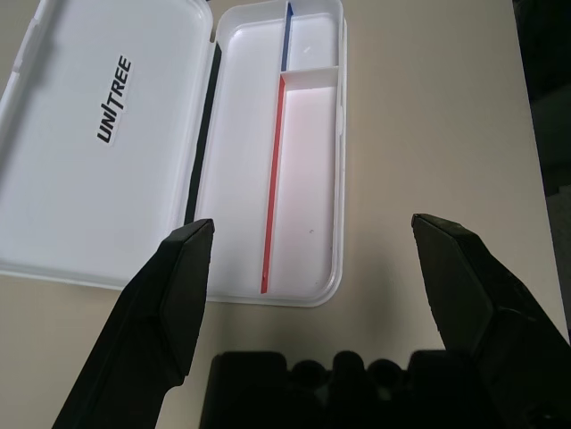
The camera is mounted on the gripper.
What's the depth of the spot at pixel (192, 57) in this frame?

Approx. 220 mm

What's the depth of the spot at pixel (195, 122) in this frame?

Approx. 214 mm

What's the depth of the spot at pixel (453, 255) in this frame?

Approx. 92 mm

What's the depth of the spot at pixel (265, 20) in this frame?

Approx. 242 mm

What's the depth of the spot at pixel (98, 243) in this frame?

Approx. 166 mm

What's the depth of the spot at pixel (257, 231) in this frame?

Approx. 193 mm

